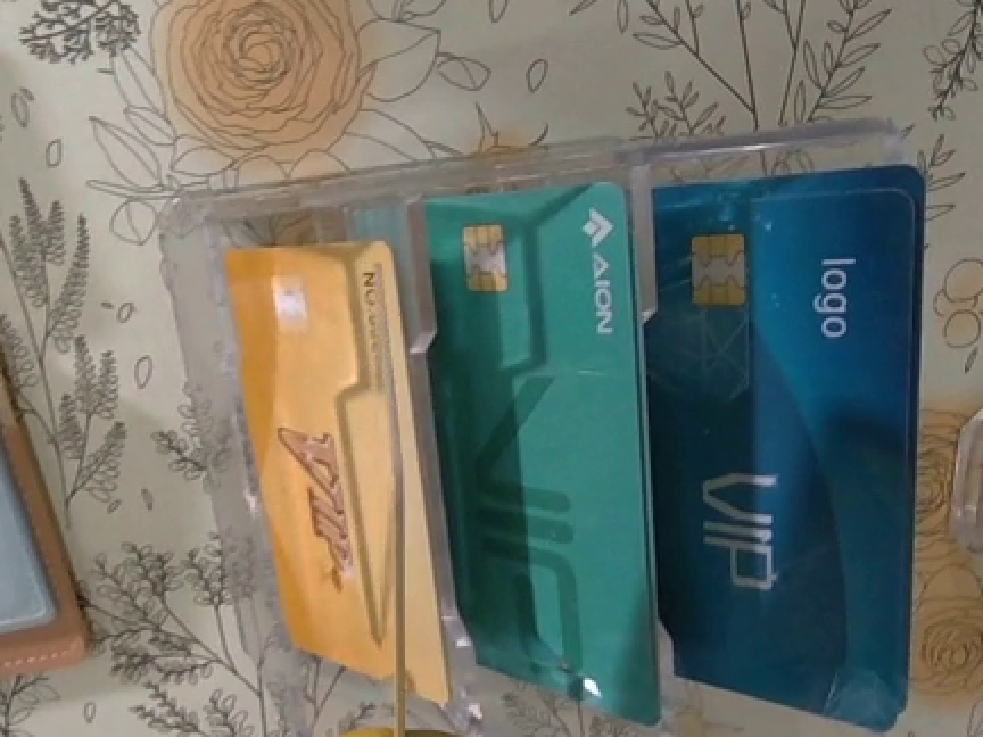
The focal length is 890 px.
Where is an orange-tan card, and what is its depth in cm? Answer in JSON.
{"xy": [383, 458], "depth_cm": 15.5}
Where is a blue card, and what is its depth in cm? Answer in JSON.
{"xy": [792, 458], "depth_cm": 13.8}
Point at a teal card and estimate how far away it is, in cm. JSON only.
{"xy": [531, 572], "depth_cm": 16.0}
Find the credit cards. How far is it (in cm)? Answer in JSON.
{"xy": [542, 435], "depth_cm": 14.9}
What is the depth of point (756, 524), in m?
0.14
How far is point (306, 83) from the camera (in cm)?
17.6
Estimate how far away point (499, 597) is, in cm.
16.6
